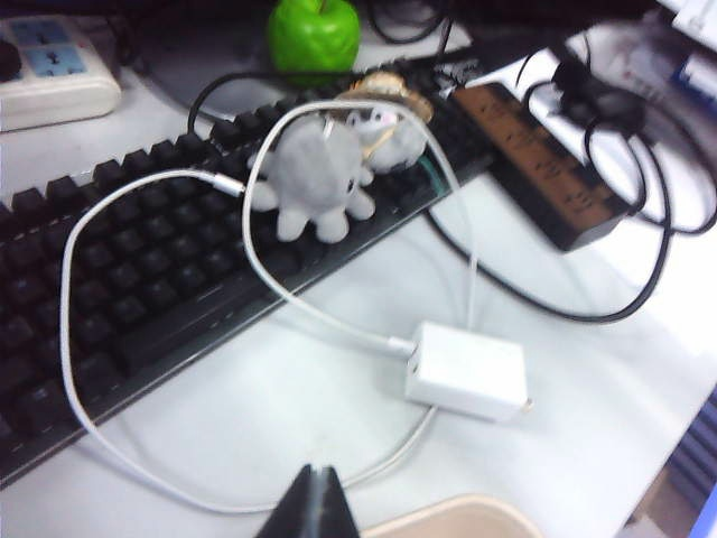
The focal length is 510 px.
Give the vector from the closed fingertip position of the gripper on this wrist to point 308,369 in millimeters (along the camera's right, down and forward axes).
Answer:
(-28, 24, 222)

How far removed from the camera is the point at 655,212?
52.2cm

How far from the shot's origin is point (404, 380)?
330 millimetres

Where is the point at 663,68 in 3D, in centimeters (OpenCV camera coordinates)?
(38.3, -26.1, 66.2)

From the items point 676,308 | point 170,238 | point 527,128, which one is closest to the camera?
point 170,238

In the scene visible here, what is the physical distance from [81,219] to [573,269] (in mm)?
369

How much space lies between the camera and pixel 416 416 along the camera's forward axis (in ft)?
1.041

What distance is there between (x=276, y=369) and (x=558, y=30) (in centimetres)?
64.0

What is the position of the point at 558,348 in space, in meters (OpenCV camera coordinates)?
(0.142, 0.058, 0.380)

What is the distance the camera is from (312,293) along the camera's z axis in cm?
35.1

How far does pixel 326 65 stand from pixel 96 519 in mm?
363

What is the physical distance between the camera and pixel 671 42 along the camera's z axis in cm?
65.0

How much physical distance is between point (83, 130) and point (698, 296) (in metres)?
0.531

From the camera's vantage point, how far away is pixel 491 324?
378mm

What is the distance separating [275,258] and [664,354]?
1.028 ft

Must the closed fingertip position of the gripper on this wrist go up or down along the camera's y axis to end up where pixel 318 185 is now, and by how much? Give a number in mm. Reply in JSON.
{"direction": "up", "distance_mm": 90}

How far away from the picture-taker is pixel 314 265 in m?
0.338

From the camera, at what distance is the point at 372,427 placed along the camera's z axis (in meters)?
0.305

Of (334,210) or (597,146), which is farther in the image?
(597,146)

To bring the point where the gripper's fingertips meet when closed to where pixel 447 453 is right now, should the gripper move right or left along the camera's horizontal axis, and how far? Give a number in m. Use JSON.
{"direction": "right", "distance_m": 0.057}

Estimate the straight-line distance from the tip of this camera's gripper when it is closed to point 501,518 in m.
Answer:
0.190

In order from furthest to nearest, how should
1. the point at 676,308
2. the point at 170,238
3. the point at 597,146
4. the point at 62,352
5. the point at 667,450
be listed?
the point at 597,146 > the point at 676,308 > the point at 667,450 > the point at 170,238 > the point at 62,352

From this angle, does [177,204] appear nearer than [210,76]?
Yes

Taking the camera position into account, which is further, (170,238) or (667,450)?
(667,450)

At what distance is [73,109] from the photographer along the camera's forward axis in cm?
37.8

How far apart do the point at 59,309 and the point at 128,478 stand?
92 millimetres

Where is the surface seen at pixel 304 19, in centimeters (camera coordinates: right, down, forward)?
(-5.2, -20.5, 41.8)
